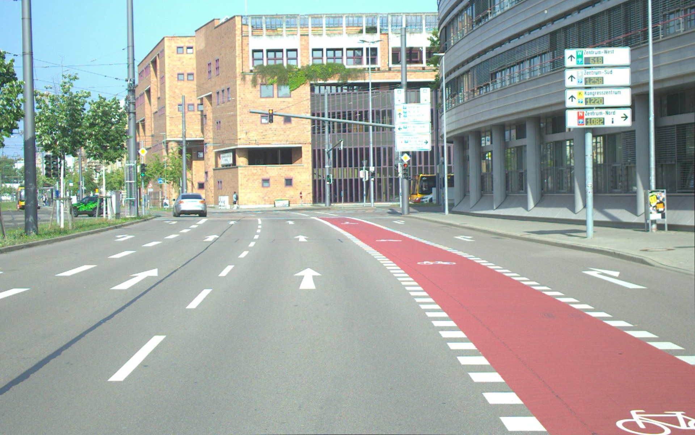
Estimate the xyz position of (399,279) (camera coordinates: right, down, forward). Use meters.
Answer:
(0.88, 1.08, 20.25)

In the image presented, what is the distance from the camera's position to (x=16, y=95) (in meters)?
34.1

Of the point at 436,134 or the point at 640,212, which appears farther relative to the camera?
the point at 436,134

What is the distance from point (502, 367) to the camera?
1056 cm

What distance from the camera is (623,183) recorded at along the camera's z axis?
45.0 metres

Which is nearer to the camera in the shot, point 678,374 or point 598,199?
point 678,374

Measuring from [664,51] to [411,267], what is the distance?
17453 mm

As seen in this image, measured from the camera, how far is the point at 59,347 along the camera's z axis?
1191cm

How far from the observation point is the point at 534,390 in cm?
941

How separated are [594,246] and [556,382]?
21173mm

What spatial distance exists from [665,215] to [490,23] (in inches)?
962

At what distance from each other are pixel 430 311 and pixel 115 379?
602 cm

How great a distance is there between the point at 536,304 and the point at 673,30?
23.6 m

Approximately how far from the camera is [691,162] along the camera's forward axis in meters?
38.9

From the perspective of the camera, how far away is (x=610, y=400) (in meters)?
8.94

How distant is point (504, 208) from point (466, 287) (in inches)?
1572

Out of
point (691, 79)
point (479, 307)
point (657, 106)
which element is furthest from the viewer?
point (657, 106)

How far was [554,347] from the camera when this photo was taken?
11976 millimetres

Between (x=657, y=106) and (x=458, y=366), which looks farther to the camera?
(x=657, y=106)

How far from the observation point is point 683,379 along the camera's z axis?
1004cm

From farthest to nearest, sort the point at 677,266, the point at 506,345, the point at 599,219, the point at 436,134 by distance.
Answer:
1. the point at 436,134
2. the point at 599,219
3. the point at 677,266
4. the point at 506,345

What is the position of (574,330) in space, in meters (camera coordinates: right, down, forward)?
(2.48, 1.27, 13.44)

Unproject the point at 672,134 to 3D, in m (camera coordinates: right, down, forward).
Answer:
(10.61, -2.53, 40.15)
